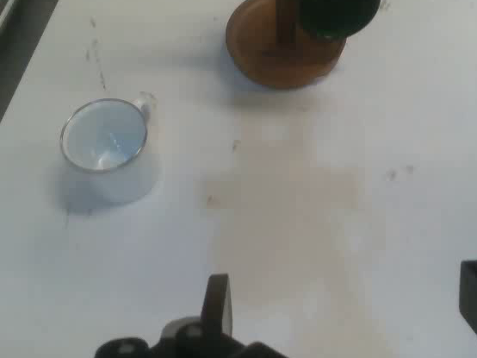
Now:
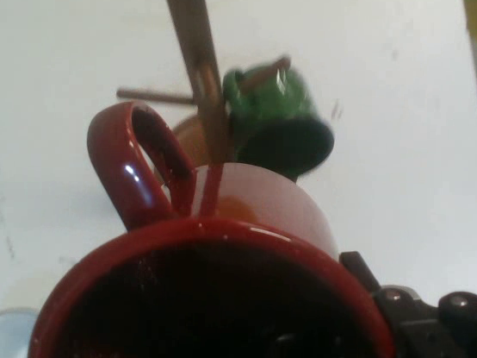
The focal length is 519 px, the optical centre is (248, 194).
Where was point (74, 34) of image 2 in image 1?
out of view
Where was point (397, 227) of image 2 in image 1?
[425, 96]
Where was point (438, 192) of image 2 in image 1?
[464, 73]
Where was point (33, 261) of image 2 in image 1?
[120, 92]
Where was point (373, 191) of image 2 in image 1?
[408, 67]
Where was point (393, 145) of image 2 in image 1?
[430, 35]
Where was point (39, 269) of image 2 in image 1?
[124, 98]
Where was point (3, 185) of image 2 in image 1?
[101, 35]
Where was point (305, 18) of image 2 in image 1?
out of view
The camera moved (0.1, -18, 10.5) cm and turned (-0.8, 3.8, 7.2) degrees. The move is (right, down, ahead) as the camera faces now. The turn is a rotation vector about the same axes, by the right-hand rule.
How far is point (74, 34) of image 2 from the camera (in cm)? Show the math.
Same point in image 1: out of view, so can't triangulate
Depth by eye: about 65.4 cm
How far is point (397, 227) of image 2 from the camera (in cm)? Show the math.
Same point in image 1: (425, 96)
Lens distortion: small
Corrected for the turn = (425, 96) rotated by (0.8, -3.8, -7.2) degrees = (374, 71)
Disparity in y = 71 - 227 = -156 px
Pixels from centre = 71 - 194 = -123 px
Depth = (focal length * move down - pixels from centre * move ahead) / disparity = (519 * (-18) - (-123) * 10.5) / (-156) = (-9342 - (-1291.5)) / (-156) = -8050.5 / (-156) = 51.6 cm
